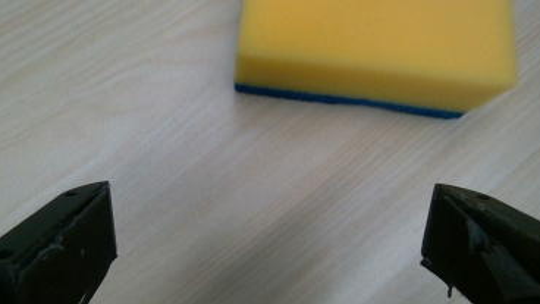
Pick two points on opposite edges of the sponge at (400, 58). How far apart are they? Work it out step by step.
Real size ≈ 11.3 cm
Edge pixels: (236, 58), (515, 58)
Size in pixels = 515 - 236 = 279 px
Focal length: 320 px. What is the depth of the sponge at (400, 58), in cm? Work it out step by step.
Distance = focal length · real size / size in pixels = 320 · 11.3 / 279 = 13.0 cm
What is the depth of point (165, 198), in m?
0.145
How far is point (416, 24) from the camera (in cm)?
12.9
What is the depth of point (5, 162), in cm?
14.7
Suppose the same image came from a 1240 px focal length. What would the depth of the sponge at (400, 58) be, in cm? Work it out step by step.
Distance = focal length · real size / size in pixels = 1240 · 11.3 / 279 = 50.2 cm
